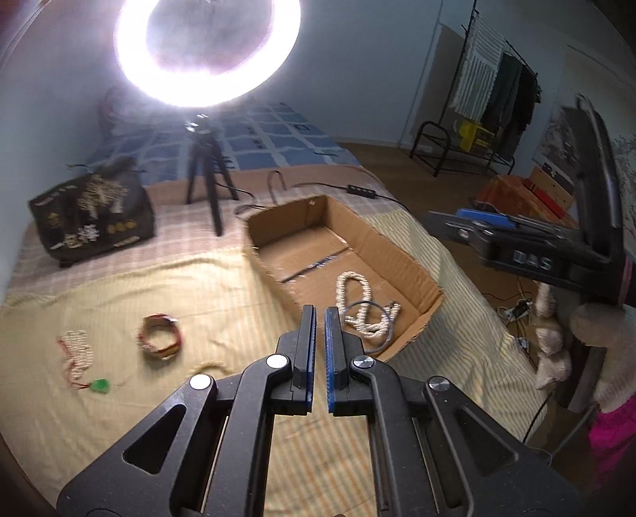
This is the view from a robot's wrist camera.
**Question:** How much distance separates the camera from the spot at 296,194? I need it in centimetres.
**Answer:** Approximately 52 cm.

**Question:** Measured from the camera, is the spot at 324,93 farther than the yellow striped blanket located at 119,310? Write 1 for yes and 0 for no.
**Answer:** 1

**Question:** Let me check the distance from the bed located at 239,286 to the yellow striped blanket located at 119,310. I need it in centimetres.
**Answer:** Approximately 19 cm.

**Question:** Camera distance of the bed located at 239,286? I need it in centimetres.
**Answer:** Approximately 33 cm.

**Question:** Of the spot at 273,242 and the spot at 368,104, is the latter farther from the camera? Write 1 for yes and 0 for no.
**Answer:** 1

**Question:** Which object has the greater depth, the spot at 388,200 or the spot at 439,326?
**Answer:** The spot at 388,200.

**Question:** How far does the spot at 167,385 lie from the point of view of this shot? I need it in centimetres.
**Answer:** Approximately 21 cm.

